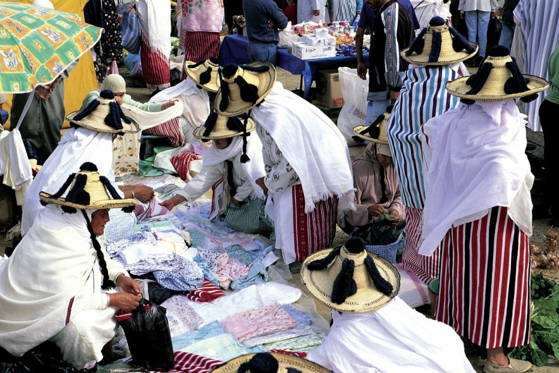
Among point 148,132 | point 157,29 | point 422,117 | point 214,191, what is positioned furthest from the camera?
point 157,29

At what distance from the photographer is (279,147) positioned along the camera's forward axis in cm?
504

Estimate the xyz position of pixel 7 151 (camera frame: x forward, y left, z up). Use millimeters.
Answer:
(5810, 2363, 305)

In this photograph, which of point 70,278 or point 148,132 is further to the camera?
point 148,132

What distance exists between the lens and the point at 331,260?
3190 mm

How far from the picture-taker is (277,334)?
4.38 m

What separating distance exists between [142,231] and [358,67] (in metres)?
3.40

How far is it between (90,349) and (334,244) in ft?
8.60

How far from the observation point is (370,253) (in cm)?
332

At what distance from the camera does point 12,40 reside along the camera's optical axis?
4.77 m

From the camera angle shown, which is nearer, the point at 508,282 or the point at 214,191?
the point at 508,282

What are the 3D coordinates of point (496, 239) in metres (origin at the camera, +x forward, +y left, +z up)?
(3.76, -1.22, -0.30)

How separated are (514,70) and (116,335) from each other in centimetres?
292

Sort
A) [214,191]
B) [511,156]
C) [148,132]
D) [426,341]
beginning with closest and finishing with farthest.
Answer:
[426,341]
[511,156]
[214,191]
[148,132]

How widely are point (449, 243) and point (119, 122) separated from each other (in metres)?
2.50

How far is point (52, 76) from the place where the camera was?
4.91m

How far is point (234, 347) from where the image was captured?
164 inches

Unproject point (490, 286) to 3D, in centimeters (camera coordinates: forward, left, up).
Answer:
(385, -121, -58)

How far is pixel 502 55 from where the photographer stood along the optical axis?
153 inches

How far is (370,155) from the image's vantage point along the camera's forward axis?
554 cm

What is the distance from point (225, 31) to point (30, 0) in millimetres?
5869

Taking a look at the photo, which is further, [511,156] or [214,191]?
[214,191]

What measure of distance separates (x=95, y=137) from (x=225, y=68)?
1078 millimetres
